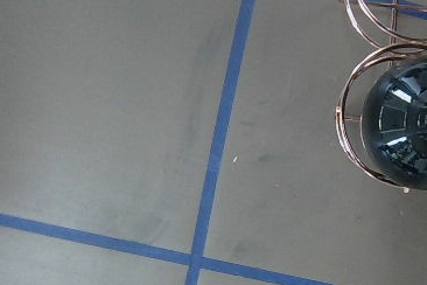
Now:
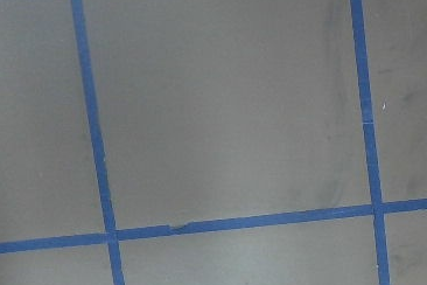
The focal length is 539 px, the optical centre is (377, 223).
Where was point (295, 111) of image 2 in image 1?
[137, 131]
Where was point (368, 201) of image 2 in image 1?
[187, 250]
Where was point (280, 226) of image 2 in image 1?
[82, 245]
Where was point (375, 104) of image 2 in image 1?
[226, 153]
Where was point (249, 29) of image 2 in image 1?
[111, 26]
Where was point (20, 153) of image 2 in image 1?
out of view
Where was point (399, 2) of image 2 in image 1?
[285, 59]
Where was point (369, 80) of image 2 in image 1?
[228, 126]
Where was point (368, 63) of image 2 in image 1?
[232, 109]
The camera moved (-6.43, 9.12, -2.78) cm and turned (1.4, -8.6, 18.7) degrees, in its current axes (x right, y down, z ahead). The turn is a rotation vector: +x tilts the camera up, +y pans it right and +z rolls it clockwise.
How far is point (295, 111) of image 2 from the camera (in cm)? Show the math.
Same point in image 1: (137, 131)
Lens distortion: small
Corrected for the turn = (137, 131) rotated by (-1.4, 8.6, -18.7) degrees = (214, 213)
Disparity in y = 213 − 111 = 102 px
Pixels from centre = 213 − 223 = -10 px
Depth = (focal length × move down − pixels from centre × move ahead) ÷ disparity = (539 × 9.12 − (-10) × (-2.78)) ÷ 102 = (4915.68 − 27.8) ÷ 102 = 4887.88 ÷ 102 = 47.9 cm
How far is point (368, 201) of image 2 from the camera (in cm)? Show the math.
Same point in image 1: (187, 250)
Lens distortion: small
Corrected for the turn = (187, 250) rotated by (-1.4, 8.6, -18.7) degrees = (292, 306)
Disparity in y = 306 − 201 = 105 px
Pixels from centre = 306 − 223 = 83 px
Depth = (focal length × move down − pixels from centre × move ahead) ÷ disparity = (539 × 9.12 − 83 × (-2.78)) ÷ 105 = (4915.68 − (-230.74)) ÷ 105 = 5146.42 ÷ 105 = 49.0 cm
